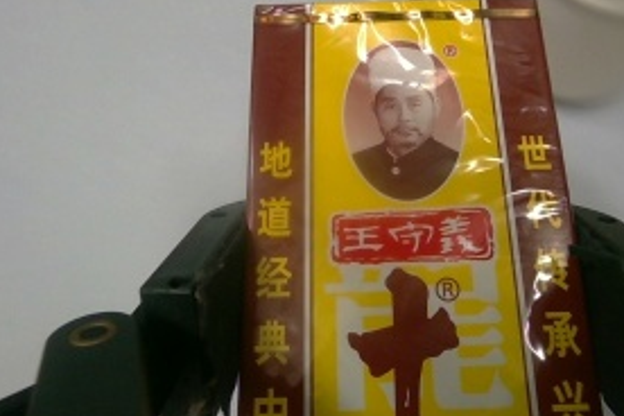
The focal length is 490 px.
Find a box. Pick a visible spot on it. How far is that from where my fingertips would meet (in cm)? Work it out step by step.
Where the fingertips would meet: pixel (395, 242), depth: about 11.2 cm
Box: pixel (419, 378), depth: about 7.3 cm
Forward = object depth - fingertip depth = 7.3 - 11.2 = -3.9 cm
Right of the fingertips: about 0.1 cm
Down from the fingertips: about 1.8 cm
Straight-line distance = sqrt(forward^2 + right^2 + down^2) = sqrt((-3.9)^2 + 0.1^2 + 1.8^2) = 4.3 cm
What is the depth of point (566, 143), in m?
0.168
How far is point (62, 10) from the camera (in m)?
0.211
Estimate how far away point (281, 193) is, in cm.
8.1
